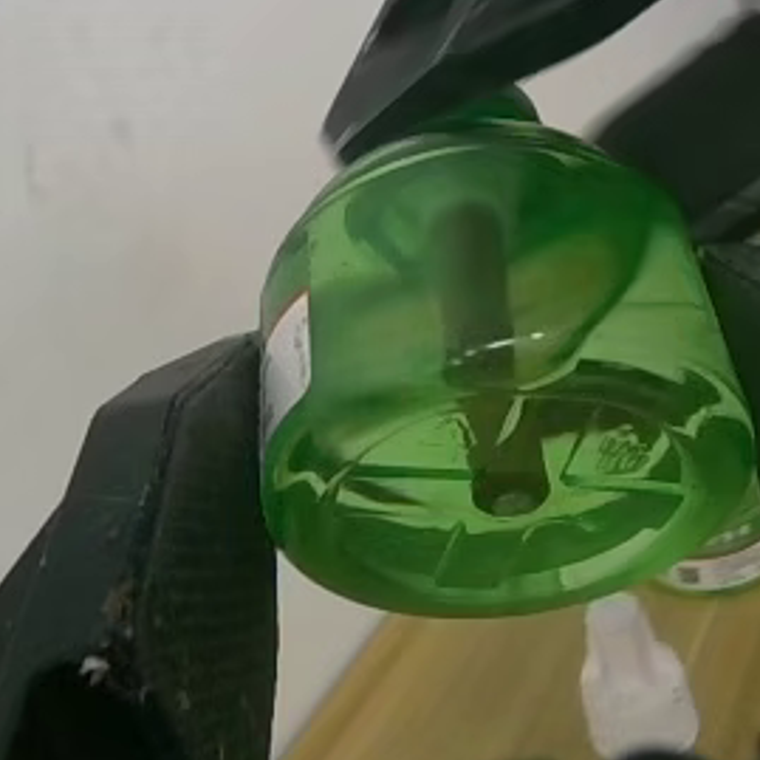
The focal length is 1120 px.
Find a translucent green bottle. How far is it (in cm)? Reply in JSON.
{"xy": [504, 413], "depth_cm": 9.0}
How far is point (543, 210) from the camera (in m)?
0.099
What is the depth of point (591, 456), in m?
0.095
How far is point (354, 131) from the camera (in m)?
0.113
